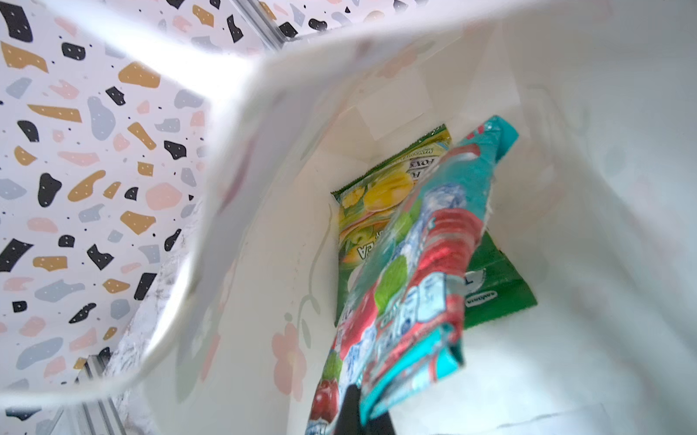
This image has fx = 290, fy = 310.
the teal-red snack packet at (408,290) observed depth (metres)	0.084
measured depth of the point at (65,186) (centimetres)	51.7
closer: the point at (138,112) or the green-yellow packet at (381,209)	green-yellow packet at (381,209)
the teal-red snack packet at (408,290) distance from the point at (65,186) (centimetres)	65.7
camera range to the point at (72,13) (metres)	0.491
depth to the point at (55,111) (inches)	19.5
